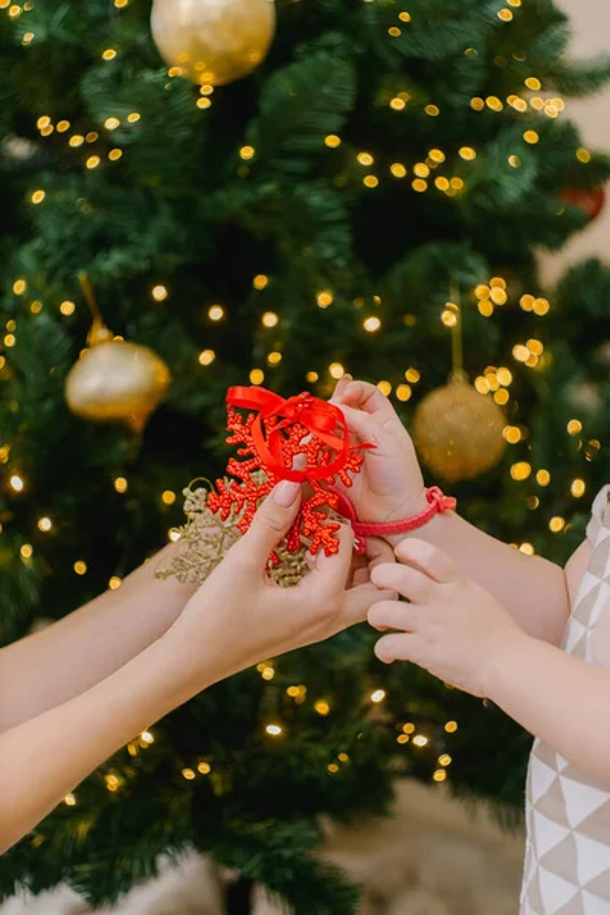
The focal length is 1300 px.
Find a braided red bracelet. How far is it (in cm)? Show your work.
Position in the image: (395, 526)
Opposite edges: (353, 528), (456, 504)
Size in the image = √((456 - 353)² + (528 - 504)²) = 106 px
Actual size ≈ 7.3 cm
Distance = focal length · actual size / size in the image = 1300 · 7.3 / 106 = 89.5 cm
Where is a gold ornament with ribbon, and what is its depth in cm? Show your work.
Position in the image: (458, 421)
Opposite edges: (453, 296), (461, 479)
Size in the image = √((461 - 453)² + (479 - 296)²) = 183 px
Actual size ≈ 14.4 cm
Distance = focal length · actual size / size in the image = 1300 · 14.4 / 183 = 102.3 cm
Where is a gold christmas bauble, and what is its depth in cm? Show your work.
Position in the image: (118, 383)
Opposite edges: (66, 391), (170, 377)
Size in the image = √((170 - 66)² + (391 - 377)²) = 105 px
Actual size ≈ 7.9 cm
Distance = focal length · actual size / size in the image = 1300 · 7.9 / 105 = 97.8 cm
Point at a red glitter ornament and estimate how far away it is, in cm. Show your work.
Position in the image: (287, 458)
Opposite edges: (260, 388), (327, 554)
Size in the image = √((327 - 260)² + (554 - 388)²) = 179 px
Actual size ≈ 11.3 cm
Distance = focal length · actual size / size in the image = 1300 · 11.3 / 179 = 82.1 cm
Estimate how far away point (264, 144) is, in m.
0.999
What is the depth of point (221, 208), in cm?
99.3
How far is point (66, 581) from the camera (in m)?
1.117
